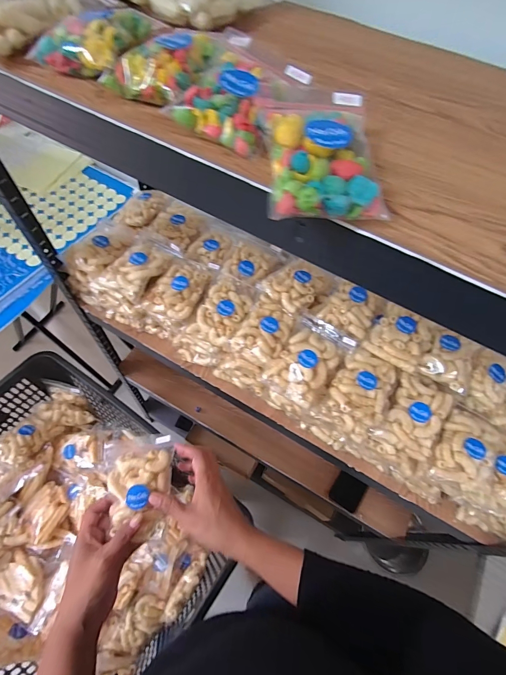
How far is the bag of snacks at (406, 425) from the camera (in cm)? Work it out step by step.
Opposite edges: (431, 380), (395, 464)
True size ≈ 13.9 cm
Apparent size = √((431 - 395)² + (464 - 380)²) = 91 px
Focal length ≈ 340 px
Depth = focal length × true size / apparent size = 340 × 13.9 / 91 = 51.9 cm
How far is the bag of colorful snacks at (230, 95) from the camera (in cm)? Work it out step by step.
Opposite edges: (250, 37), (186, 129)
True size ≈ 8.3 cm
Apparent size = √((250 - 186)² + (129 - 37)²) = 112 px
Depth = focal length × true size / apparent size = 340 × 8.3 / 112 = 25.2 cm
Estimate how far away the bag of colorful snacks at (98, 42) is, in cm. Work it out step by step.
Opposite edges: (27, 56), (153, 22)
True size ≈ 10.7 cm
Apparent size = √((153 - 27)² + (56 - 22)²) = 131 px
Depth = focal length × true size / apparent size = 340 × 10.7 / 131 = 27.8 cm
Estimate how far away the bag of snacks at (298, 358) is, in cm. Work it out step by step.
Opposite edges: (332, 327), (274, 407)
True size ≈ 15.5 cm
Apparent size = √((332 - 274)² + (407 - 327)²) = 99 px
Depth = focal length × true size / apparent size = 340 × 15.5 / 99 = 53.2 cm
